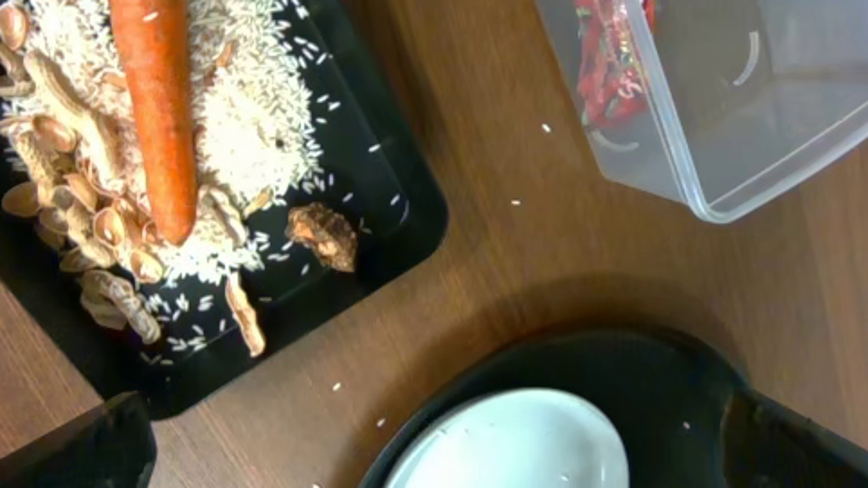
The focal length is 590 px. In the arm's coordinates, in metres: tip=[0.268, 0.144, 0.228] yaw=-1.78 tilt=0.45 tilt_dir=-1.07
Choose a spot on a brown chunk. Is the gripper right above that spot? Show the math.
Brown chunk: pixel (321, 229)
Where the gripper would land: (288, 208)
Error right in the picture ≈ 0.015 m
Error up in the picture ≈ -0.010 m
Picture right, in the arm's axes = (cos(yaw), sin(yaw)) = (cos(-1.78), sin(-1.78)) = (-0.208, -0.978)
Picture up, in the arm's axes = (-sin(yaw), cos(yaw)) = (0.978, -0.208)
Move = error right · picture right + error up · picture up = 0.015 · (-0.208, -0.978) + (-0.010) · (0.978, -0.208) = (-0.013, -0.013) m
Goal = tip + move = (0.268, 0.144) + (-0.013, -0.013) = (0.255, 0.131) m
Length of the move = √((-0.013)² + (-0.013)²) = 0.018 m
Lined up (within 0.02 m)? 0.018 < 0.02, so yes
